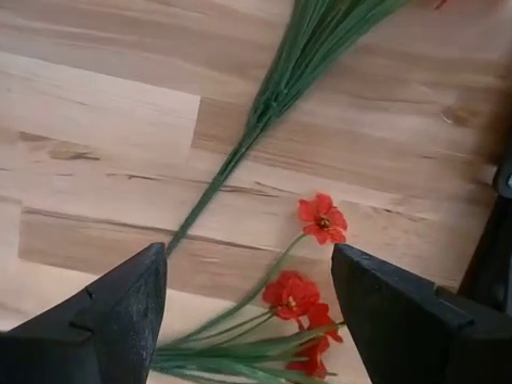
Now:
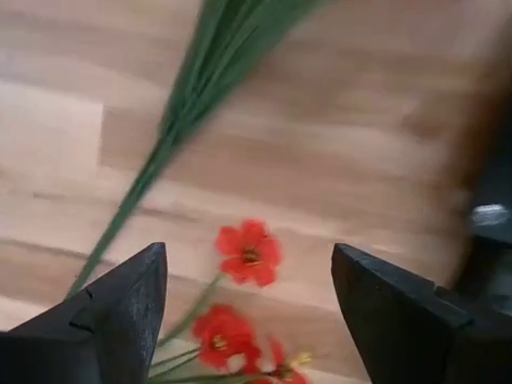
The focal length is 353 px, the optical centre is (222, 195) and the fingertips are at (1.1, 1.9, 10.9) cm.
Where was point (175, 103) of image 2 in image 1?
[267, 96]
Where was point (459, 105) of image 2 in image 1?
[489, 98]
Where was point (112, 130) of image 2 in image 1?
[205, 120]
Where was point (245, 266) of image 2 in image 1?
[322, 230]
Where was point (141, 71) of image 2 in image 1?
[235, 69]
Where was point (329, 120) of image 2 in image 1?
[387, 110]
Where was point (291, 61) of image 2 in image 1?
[357, 62]
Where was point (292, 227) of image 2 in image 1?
[355, 198]
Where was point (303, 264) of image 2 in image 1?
[363, 230]
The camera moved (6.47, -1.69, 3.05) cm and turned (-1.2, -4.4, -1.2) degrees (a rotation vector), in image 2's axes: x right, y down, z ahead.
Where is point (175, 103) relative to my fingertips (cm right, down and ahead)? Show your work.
In image 1: (267, 96)
Lens distortion: small
Without the rotation = (267, 96) rotated by (1.2, 4.4, 1.2) degrees = (297, 88)
Shift in x = 297 − 175 = 122 px
Pixels from centre = 297 − 222 = 75 px
Depth = (focal length × move right − pixels from centre × move ahead) / shift = (353 × 6.47 − 75 × 3.05) / 122 = (2283.91 − 228.75) / 122 = 2055.16 / 122 = 16.8 cm
Right of the camera = (x − centre x) × depth / focal length = (175 − 222) × 16.8 / 353 = -2.2 cm
Down from the camera = (y − centre y) × depth / focal length = (103 − 195) × 16.8 / 353 = -4.4 cm
From the fingertips = (right, down, depth) − fingertips = (-2.2, -4.4, 16.8) − (1.1, 1.9, 10.9) = (-3.3, -6.3, 5.9) cm
Between the fingers? no
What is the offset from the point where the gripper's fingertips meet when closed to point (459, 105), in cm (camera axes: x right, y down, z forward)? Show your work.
In image 1: (489, 98)
Lens distortion: small
Without the rotation = (489, 98) rotated by (1.2, 4.4, 1.2) degrees = (538, 90)
Shift in x = 538 − 459 = 79 px
Pixels from centre = 538 − 222 = 316 px
Depth = (focal length × move right − pixels from centre × move ahead) / shift = (353 × 6.47 − 316 × 3.05) / 79 = (2283.91 − 963.8) / 79 = 1320.11 / 79 = 16.7 cm
Right of the camera ≈ 11.4 cm
Down from the camera ≈ -4.3 cm
From the fingertips = (right, down, depth) − fingertips = (11.4, -4.3, 16.7) − (1.1, 1.9, 10.9) = (10.3, -6.2, 5.8) cm
Between the fingers? no
